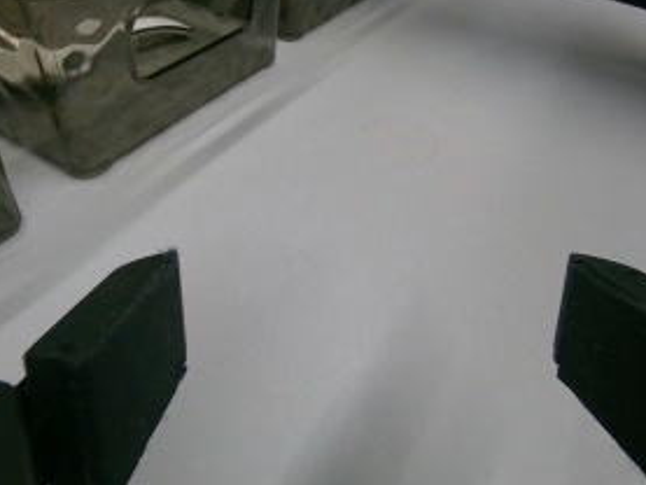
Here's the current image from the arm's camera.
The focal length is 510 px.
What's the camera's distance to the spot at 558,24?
41.0 centimeters from the camera.
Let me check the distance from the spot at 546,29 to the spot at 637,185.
Around 19.3 centimeters.
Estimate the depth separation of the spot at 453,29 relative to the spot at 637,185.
Around 10.7 centimeters deeper.
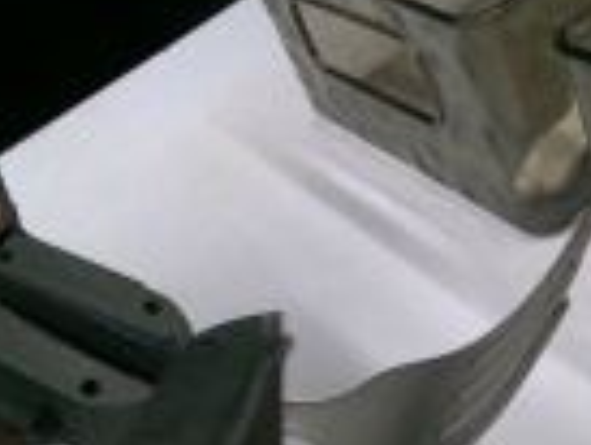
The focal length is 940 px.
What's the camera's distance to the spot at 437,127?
29.4 centimeters from the camera.
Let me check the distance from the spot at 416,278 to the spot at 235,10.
Around 28.2 centimeters.
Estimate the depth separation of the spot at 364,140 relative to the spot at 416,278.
Around 7.1 centimeters deeper.
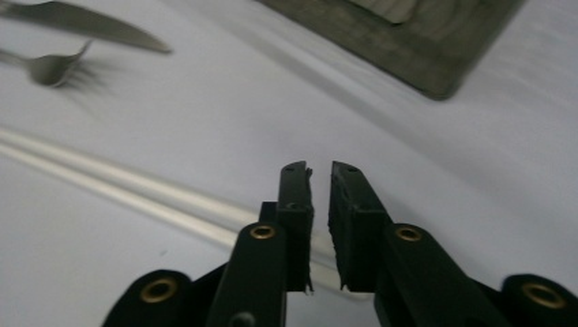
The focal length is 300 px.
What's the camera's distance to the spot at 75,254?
13.4 centimeters from the camera.
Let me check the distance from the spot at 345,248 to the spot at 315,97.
Around 10.1 centimeters.
